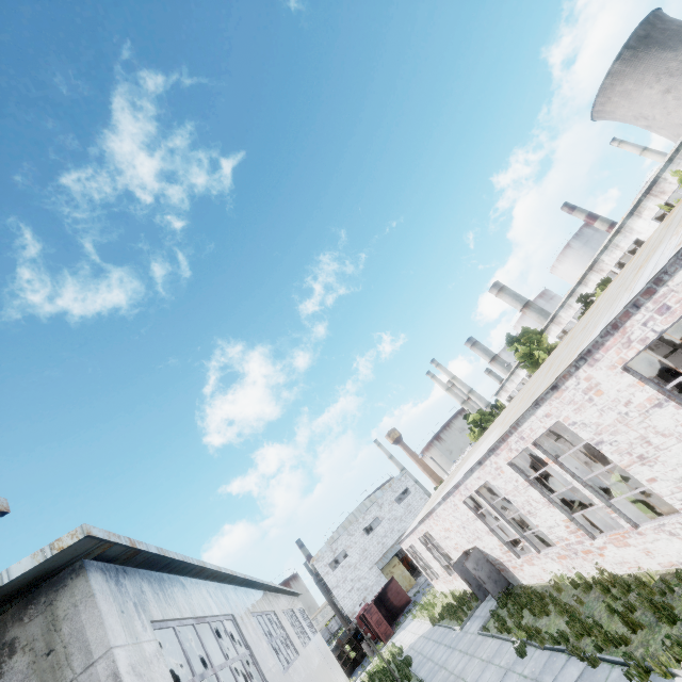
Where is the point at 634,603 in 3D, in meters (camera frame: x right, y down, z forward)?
(7.47, 6.68, 8.67)

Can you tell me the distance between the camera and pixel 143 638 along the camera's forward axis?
5.21 m

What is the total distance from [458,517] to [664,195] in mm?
34348

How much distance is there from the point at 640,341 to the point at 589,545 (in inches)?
323

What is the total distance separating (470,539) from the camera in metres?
18.4

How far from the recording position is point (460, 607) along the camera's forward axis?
20609 mm

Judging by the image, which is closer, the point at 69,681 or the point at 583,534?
the point at 69,681

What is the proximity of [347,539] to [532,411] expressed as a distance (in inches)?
1844

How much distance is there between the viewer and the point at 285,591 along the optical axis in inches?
886

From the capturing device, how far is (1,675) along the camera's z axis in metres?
4.28

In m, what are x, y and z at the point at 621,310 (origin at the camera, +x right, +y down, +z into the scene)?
(5.30, -0.57, 6.43)

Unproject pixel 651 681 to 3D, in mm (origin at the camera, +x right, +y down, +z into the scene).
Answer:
(6337, 6946, 6957)

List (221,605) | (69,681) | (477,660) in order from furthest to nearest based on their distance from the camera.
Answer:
(477,660) > (221,605) > (69,681)

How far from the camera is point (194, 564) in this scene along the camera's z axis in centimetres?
815

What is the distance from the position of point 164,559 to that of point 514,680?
39.2 feet

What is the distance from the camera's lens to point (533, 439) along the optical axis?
1053 cm

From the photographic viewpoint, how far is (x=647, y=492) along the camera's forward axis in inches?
382

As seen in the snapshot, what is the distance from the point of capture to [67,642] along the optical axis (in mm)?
4473

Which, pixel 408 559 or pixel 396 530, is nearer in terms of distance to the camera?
pixel 396 530

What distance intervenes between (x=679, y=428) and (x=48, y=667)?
36.9ft

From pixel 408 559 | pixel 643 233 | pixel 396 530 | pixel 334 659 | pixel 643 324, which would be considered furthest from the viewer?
pixel 408 559

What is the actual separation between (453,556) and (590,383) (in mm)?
19134

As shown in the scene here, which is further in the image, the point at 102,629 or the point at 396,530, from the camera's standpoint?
the point at 396,530
